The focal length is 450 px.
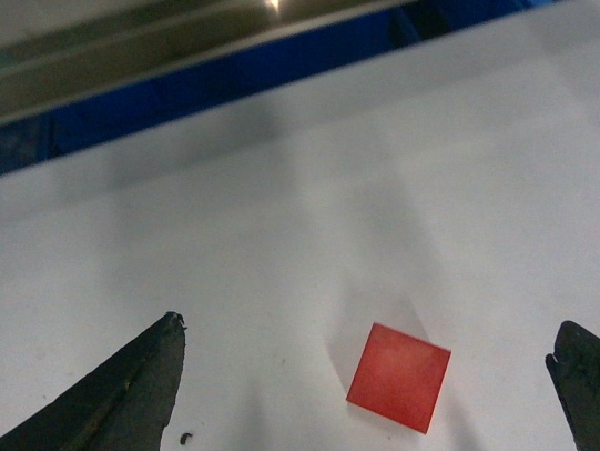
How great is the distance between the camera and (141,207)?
27.0 centimetres

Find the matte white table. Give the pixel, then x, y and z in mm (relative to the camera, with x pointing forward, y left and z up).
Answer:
[297, 208], at (256, 1, 10)

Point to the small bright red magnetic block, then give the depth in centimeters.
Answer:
(398, 378), 18.1 centimeters

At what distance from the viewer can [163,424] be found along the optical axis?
3.59 inches

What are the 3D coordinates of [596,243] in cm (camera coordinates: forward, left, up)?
(22.5, -15.7, -1.0)

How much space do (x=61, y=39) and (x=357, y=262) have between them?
16.4cm

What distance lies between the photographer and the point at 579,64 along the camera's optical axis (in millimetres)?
272

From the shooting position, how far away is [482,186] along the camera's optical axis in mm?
246

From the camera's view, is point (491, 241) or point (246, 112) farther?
point (246, 112)

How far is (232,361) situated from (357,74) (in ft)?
0.636

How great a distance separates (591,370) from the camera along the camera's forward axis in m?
0.082

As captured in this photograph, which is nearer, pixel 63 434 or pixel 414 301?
pixel 63 434

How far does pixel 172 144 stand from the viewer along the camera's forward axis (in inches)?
11.27

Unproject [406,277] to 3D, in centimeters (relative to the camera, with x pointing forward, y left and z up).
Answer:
(23.1, -5.6, -2.7)

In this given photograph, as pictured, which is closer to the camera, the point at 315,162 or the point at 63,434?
the point at 63,434

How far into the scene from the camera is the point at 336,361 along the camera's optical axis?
0.722 ft

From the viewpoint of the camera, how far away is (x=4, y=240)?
0.899 ft

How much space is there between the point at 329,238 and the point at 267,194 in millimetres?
46

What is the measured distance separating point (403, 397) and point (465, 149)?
15.0 cm
